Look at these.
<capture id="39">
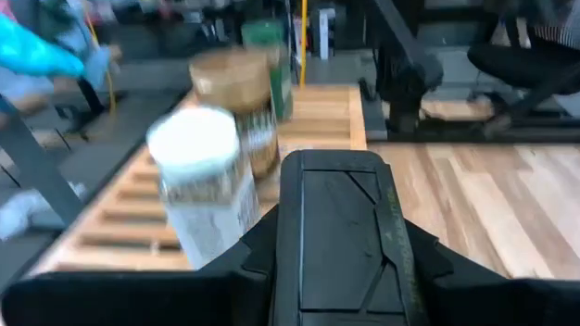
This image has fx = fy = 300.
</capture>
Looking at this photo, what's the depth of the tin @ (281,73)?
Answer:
Maybe 0.328 m.
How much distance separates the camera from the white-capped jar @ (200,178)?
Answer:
Roughly 0.151 m.
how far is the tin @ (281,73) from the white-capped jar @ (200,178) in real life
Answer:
0.209 m
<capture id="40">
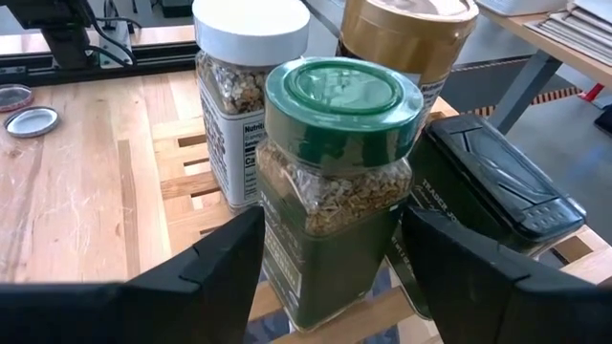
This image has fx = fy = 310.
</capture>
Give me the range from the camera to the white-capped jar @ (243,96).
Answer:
Maybe 0.121 m.
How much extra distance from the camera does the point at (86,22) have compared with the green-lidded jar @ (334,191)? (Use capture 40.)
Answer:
Close to 0.379 m.
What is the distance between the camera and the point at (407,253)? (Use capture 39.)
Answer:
0.067 m or so.
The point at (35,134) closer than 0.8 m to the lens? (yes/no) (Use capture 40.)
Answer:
yes
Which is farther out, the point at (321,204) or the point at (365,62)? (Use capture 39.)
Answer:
The point at (365,62) is more distant.
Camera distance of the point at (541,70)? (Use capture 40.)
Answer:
Somewhere near 1.070 m.
